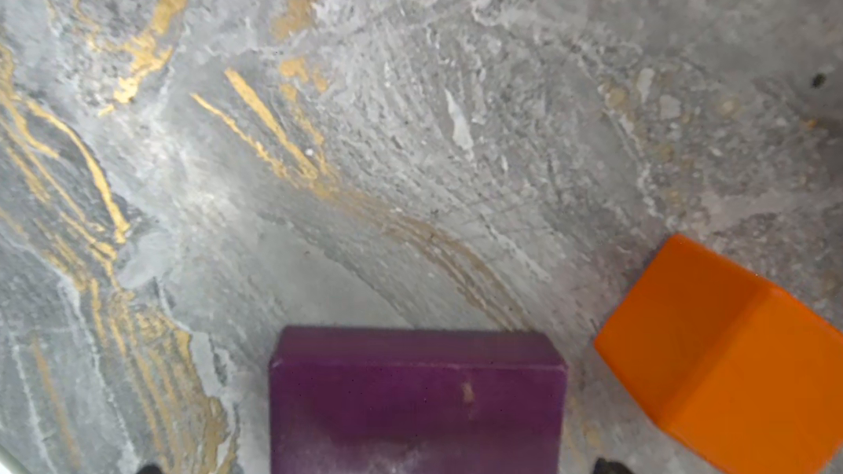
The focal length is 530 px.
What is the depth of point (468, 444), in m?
0.104
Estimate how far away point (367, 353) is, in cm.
10.5
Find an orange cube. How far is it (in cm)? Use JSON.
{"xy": [740, 372], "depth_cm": 8.7}
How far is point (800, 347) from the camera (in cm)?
8.6
